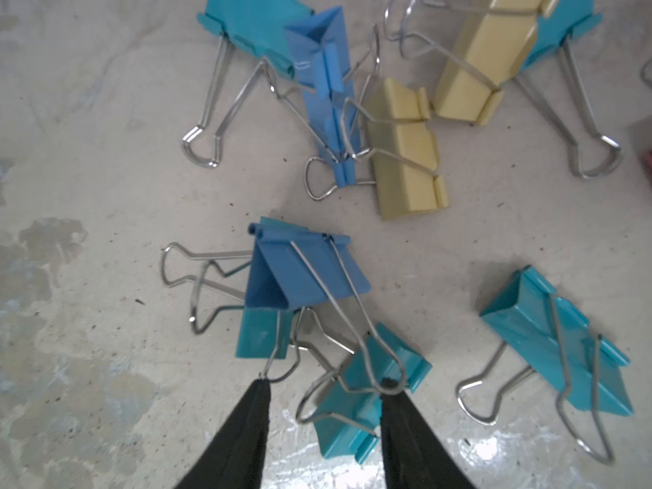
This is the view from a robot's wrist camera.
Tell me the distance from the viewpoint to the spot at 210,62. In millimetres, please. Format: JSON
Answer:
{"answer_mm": 139}
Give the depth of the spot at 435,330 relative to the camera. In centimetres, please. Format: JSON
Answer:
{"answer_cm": 12.5}
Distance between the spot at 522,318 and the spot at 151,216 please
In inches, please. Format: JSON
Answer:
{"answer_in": 6.8}
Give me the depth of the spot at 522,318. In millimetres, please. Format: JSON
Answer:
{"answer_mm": 106}
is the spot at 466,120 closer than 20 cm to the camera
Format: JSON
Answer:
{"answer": true}
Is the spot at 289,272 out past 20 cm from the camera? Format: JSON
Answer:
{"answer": false}
